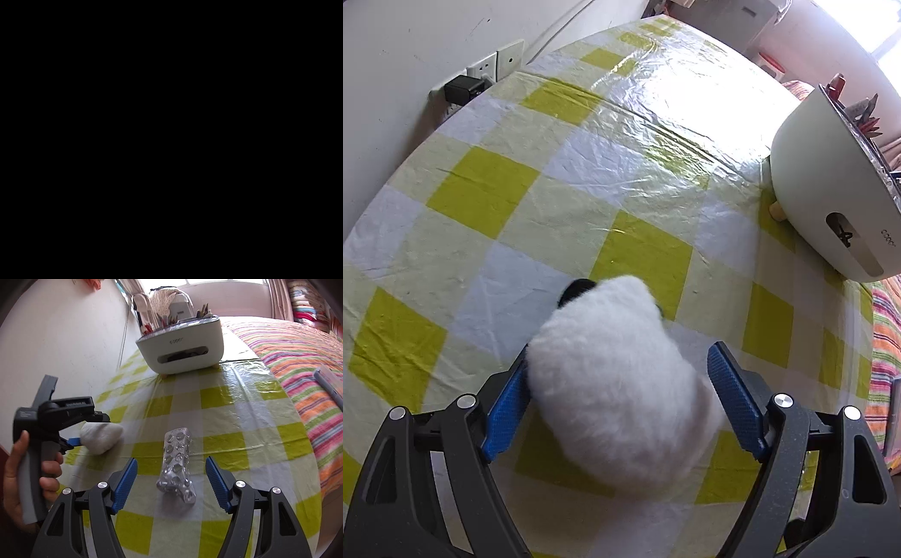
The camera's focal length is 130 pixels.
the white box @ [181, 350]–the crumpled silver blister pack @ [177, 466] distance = 22.1 centimetres
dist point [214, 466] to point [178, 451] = 6.3 centimetres
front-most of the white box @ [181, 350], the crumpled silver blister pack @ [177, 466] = the crumpled silver blister pack
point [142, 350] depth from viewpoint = 26.2 centimetres
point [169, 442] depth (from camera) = 17.2 centimetres
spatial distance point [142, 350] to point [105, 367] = 63.7 centimetres
